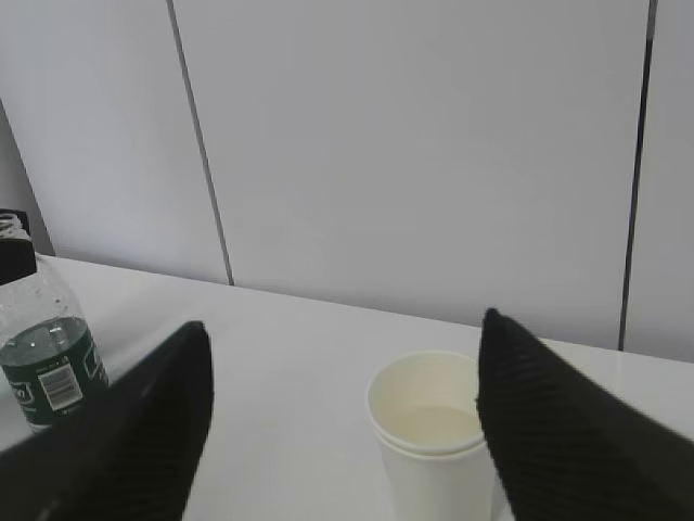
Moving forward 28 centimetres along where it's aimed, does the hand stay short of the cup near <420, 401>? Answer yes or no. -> No.
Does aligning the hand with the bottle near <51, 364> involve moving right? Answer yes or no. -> No.
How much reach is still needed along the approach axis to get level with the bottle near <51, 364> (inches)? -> ~8.5 inches.
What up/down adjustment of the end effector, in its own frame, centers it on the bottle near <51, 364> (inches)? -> Down by 6.5 inches.
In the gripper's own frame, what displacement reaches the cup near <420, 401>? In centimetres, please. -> Right by 4.7 centimetres / down by 14.4 centimetres / forward by 14.8 centimetres.
